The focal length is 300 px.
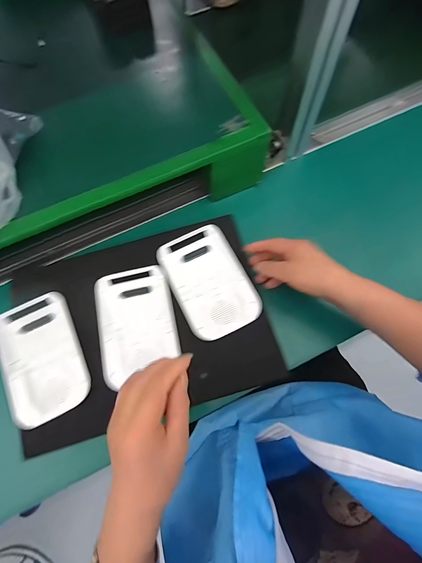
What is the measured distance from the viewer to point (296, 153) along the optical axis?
496 mm

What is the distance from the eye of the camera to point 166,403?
10.16 inches

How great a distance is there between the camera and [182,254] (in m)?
0.44

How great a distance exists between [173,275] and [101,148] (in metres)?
0.25

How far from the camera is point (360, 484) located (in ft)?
0.60

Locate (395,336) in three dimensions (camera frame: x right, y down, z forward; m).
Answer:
(0.211, 0.063, 0.338)

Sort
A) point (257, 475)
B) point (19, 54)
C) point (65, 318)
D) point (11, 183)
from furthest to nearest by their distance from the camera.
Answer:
point (19, 54)
point (65, 318)
point (11, 183)
point (257, 475)

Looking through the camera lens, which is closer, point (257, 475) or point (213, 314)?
point (257, 475)

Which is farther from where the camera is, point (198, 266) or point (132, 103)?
point (132, 103)

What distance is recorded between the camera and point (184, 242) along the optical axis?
44.1 cm

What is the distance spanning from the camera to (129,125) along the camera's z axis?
1.695 ft

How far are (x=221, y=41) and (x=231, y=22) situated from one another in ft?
0.15

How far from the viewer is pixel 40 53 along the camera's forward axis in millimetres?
464

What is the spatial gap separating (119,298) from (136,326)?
4.7 cm

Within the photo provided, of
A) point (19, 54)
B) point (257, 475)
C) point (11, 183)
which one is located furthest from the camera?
point (19, 54)

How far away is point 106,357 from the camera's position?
1.261ft

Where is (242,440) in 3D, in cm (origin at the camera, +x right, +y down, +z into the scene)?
(2.9, 14.8, 27.4)

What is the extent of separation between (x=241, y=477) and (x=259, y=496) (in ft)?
0.07

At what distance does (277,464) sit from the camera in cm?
32.5

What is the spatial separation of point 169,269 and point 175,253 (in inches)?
1.05

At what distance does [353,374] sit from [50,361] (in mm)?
521

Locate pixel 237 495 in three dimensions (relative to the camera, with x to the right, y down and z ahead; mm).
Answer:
(20, 163, 223)
